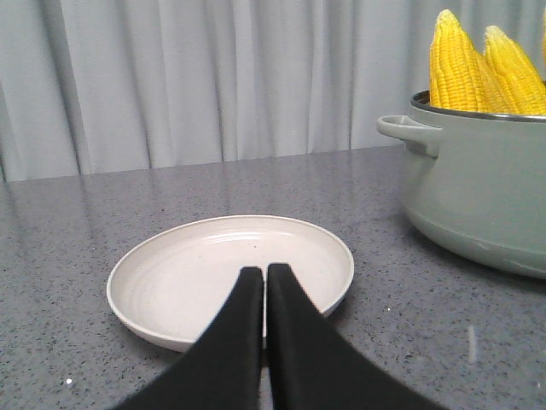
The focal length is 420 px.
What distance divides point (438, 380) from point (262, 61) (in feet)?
1.926

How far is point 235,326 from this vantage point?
84mm

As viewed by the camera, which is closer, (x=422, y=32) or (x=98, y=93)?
(x=98, y=93)

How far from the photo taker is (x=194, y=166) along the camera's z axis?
0.748 metres

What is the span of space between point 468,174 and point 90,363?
0.306 meters

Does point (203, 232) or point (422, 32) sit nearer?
point (203, 232)

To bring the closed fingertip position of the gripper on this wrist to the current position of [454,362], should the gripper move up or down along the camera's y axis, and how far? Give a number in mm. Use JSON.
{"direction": "down", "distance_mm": 78}

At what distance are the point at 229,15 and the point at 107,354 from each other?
57.1 cm

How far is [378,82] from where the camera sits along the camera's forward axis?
756mm

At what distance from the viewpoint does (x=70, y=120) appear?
722mm

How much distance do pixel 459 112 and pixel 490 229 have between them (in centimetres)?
9.3

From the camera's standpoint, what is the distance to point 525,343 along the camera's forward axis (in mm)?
278

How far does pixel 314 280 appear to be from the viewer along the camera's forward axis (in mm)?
351

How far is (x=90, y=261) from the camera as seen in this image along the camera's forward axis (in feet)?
1.400

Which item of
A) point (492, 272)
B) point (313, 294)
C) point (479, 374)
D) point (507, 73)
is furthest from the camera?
point (507, 73)

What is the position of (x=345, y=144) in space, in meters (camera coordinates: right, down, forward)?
(0.156, -0.082, 0.796)

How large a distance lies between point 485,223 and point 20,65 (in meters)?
0.683

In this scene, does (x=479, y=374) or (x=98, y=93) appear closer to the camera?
(x=479, y=374)

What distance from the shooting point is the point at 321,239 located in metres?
0.389

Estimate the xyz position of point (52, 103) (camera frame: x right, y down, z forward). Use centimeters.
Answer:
(-34.2, -13.9, 69.7)

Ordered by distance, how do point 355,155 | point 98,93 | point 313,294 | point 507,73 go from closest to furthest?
point 313,294 → point 507,73 → point 98,93 → point 355,155

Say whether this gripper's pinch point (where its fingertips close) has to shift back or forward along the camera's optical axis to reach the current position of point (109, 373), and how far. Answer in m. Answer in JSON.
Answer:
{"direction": "forward", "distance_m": 0.156}

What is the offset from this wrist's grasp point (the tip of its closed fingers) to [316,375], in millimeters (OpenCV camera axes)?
(8, -1, -53)

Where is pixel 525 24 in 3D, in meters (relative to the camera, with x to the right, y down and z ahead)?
(0.470, -0.294, 0.761)

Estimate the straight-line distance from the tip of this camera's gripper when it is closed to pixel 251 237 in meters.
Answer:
0.307

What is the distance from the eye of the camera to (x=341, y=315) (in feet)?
1.043

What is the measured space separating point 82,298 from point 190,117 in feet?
1.416
